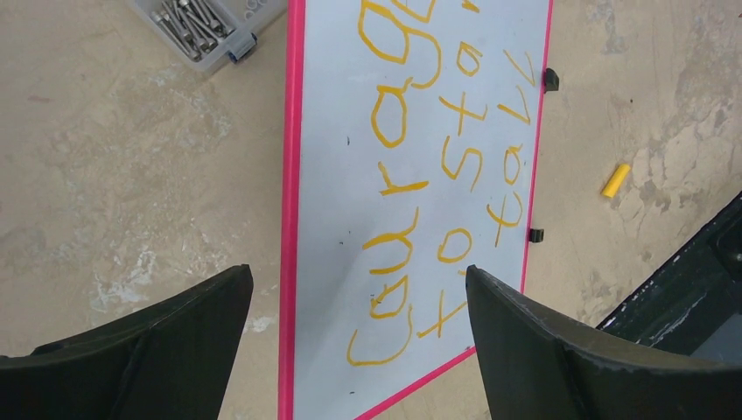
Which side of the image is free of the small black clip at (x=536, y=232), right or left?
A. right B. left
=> B.
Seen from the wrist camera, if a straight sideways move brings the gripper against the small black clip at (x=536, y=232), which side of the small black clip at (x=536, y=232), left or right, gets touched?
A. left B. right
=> A.
